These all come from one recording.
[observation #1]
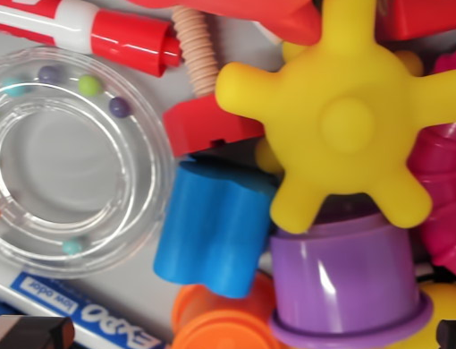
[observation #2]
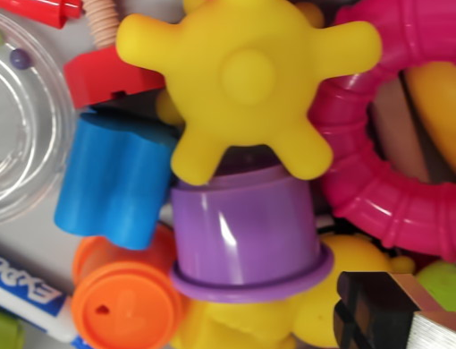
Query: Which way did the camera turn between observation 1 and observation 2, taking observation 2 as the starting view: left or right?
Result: left
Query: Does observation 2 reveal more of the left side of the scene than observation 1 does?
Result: no
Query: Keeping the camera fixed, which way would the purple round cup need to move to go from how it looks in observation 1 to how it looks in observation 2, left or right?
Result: left
